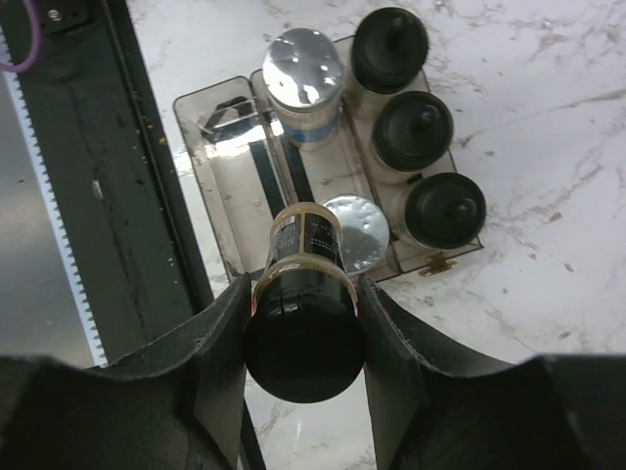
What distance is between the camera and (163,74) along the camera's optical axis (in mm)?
424

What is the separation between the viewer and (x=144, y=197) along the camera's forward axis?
0.428 metres

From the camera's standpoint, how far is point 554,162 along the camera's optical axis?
1.340 feet

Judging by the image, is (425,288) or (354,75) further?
(425,288)

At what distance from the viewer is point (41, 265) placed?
432 millimetres

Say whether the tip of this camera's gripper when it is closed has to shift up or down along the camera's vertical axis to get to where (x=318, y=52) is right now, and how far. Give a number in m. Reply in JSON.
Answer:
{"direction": "up", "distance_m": 0.149}

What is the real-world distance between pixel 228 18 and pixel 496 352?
0.472 meters

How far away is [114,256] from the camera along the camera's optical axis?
0.428 meters

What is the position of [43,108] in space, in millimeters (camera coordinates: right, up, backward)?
(-303, 144, -427)

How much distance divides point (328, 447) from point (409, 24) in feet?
1.402

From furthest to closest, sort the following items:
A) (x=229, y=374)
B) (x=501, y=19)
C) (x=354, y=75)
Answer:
(x=501, y=19), (x=354, y=75), (x=229, y=374)

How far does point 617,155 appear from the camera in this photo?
40.5 centimetres

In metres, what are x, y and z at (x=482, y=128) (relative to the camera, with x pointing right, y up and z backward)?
(0.185, 0.115, -0.411)

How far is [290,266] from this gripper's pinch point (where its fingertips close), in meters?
0.015

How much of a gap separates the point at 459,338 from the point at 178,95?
0.410 m

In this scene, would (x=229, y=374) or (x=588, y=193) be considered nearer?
(x=229, y=374)

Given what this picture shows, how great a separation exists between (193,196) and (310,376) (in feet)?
1.126

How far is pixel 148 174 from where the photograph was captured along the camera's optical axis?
429mm

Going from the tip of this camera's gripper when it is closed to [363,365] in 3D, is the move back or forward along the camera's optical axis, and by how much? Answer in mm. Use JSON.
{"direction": "back", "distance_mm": 24}

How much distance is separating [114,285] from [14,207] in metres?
0.148

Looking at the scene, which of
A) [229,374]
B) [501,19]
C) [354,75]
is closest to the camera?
[229,374]

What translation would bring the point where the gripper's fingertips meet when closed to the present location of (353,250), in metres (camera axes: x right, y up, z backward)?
(0.031, 0.011, -0.118)

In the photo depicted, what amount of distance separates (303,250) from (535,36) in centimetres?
41.3

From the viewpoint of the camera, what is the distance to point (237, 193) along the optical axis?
0.424m

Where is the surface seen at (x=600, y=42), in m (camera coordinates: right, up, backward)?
(0.307, 0.205, -0.403)

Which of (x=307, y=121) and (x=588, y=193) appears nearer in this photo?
(x=307, y=121)

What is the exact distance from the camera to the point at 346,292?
0.134 meters
